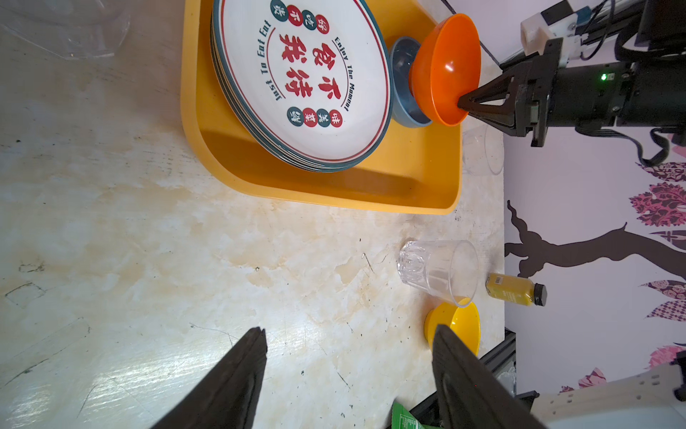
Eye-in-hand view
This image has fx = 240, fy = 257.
Q1. If I poke the yellow bowl at (x=470, y=334) on its left side, will it slide toward the centre of the photo?
A1. No.

Q2. If this photo were flipped left to right, which half would the orange bowl at (x=446, y=67) appear in, right or left?
A2. Left.

Q3. Would shoving the orange bowl at (x=446, y=67) leftward bring it closer to the middle of the picture?
A3. Yes.

